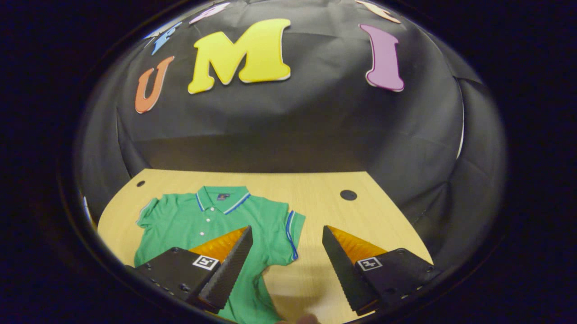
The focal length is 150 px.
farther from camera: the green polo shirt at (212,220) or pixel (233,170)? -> Pixel (233,170).
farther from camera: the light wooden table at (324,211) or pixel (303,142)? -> Pixel (303,142).
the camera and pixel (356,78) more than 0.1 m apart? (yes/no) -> Yes.
